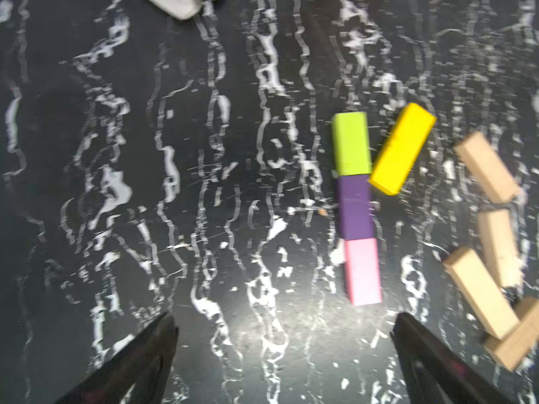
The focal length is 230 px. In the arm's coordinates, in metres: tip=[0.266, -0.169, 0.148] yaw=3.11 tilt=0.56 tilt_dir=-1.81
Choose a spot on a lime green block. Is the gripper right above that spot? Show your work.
Lime green block: pixel (348, 122)
Spot straight below the gripper: (272, 262)
Error right in the image: about 0.076 m
Error up in the image: about 0.133 m
Image right, in the arm's axes = (cos(yaw), sin(yaw)) = (cos(3.11), sin(3.11)) = (-1.000, 0.032)
Image up, in the arm's axes = (-sin(yaw), cos(yaw)) = (-0.032, -1.000)
Move = error right * image right + error up * image up = 0.076 * (-1.000, 0.032) + 0.133 * (-0.032, -1.000) = (-0.080, -0.131) m
Target = tip + move = (0.266, -0.169) + (-0.080, -0.131) = (0.186, -0.300) m
Distance to move = sqrt((-0.080)^2 + (-0.131)^2) = 0.153 m
Lined up (within 0.02 m)? 0.153 >= 0.02, so no
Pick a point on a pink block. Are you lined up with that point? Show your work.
Pink block: pixel (362, 263)
Spot straight below the gripper: (272, 262)
Error right in the image: about 0.088 m
Error up in the image: about 0.000 m
Image right, in the arm's axes = (cos(yaw), sin(yaw)) = (cos(3.11), sin(3.11)) = (-1.000, 0.032)
Image up, in the arm's axes = (-sin(yaw), cos(yaw)) = (-0.032, -1.000)
Move = error right * image right + error up * image up = 0.088 * (-1.000, 0.032) + 0.000 * (-0.032, -1.000) = (-0.088, 0.003) m
Target = tip + move = (0.266, -0.169) + (-0.088, 0.003) = (0.178, -0.166) m
Distance to move = sqrt((-0.088)^2 + 0.003^2) = 0.088 m
Lined up (within 0.02 m)? 0.088 >= 0.02, so no
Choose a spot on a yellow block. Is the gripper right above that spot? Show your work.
Yellow block: pixel (400, 150)
Spot straight below the gripper: (272, 262)
Error right in the image: about 0.132 m
Error up in the image: about 0.107 m
Image right, in the arm's axes = (cos(yaw), sin(yaw)) = (cos(3.11), sin(3.11)) = (-1.000, 0.032)
Image up, in the arm's axes = (-sin(yaw), cos(yaw)) = (-0.032, -1.000)
Move = error right * image right + error up * image up = 0.132 * (-1.000, 0.032) + 0.107 * (-0.032, -1.000) = (-0.135, -0.103) m
Target = tip + move = (0.266, -0.169) + (-0.135, -0.103) = (0.131, -0.272) m
Distance to move = sqrt((-0.135)^2 + (-0.103)^2) = 0.170 m
Lined up (within 0.02 m)? 0.170 >= 0.02, so no
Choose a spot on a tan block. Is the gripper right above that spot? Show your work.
Tan block: pixel (463, 264)
Spot straight below the gripper: (272, 262)
Error right in the image: about 0.198 m
Error up in the image: about -0.003 m
Image right, in the arm's axes = (cos(yaw), sin(yaw)) = (cos(3.11), sin(3.11)) = (-1.000, 0.032)
Image up, in the arm's axes = (-sin(yaw), cos(yaw)) = (-0.032, -1.000)
Move = error right * image right + error up * image up = 0.198 * (-1.000, 0.032) + (-0.003) * (-0.032, -1.000) = (-0.198, 0.009) m
Target = tip + move = (0.266, -0.169) + (-0.198, 0.009) = (0.068, -0.160) m
Distance to move = sqrt((-0.198)^2 + 0.009^2) = 0.198 m
Lined up (within 0.02 m)? 0.198 >= 0.02, so no
